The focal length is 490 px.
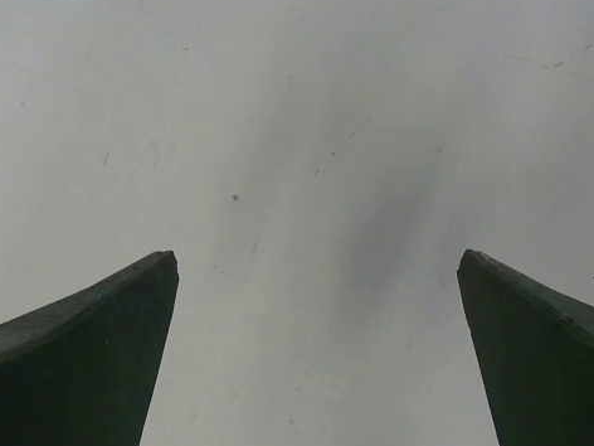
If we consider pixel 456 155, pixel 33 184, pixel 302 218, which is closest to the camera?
pixel 456 155

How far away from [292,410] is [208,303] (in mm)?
86

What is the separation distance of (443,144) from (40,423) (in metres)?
0.260

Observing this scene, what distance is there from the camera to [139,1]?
1.182ft

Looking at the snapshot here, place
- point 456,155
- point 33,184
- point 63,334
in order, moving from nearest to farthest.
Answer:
point 63,334
point 456,155
point 33,184

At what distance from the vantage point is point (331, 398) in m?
0.300

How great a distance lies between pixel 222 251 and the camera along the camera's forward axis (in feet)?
1.073

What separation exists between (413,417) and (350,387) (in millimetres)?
40

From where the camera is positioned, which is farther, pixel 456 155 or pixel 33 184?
pixel 33 184

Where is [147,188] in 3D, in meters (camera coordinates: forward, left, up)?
(0.346, 0.103, 0.024)

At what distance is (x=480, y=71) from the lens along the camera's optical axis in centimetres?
29.0

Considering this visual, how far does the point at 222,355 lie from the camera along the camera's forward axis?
12.66 inches

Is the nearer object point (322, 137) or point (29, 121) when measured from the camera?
point (322, 137)

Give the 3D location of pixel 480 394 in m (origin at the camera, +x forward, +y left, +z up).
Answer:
(0.277, -0.104, -0.098)

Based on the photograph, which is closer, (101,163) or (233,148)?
(233,148)

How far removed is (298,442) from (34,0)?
1.250ft

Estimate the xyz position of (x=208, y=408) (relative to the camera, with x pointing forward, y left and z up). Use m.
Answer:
(0.322, 0.057, -0.119)

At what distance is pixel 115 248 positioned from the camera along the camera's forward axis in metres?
0.349

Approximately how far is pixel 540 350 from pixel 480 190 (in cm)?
20.5

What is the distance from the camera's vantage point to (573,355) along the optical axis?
0.267 feet

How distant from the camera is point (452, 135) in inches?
11.48

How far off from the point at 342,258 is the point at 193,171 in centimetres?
11.9

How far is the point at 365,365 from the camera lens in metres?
0.296
